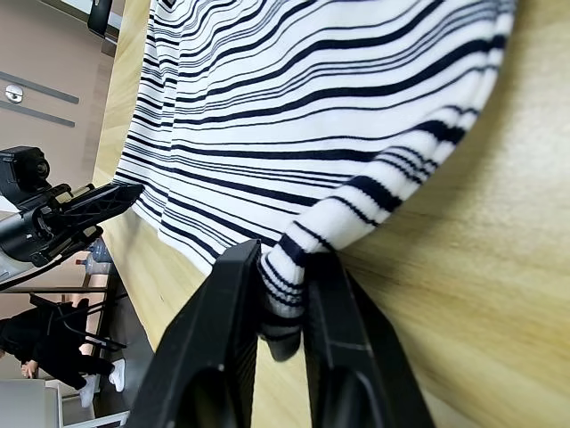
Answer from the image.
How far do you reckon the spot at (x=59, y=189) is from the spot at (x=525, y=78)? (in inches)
~13.8in.
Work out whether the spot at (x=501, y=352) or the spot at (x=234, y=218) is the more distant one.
The spot at (x=234, y=218).
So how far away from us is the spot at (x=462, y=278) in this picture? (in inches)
~2.9in.
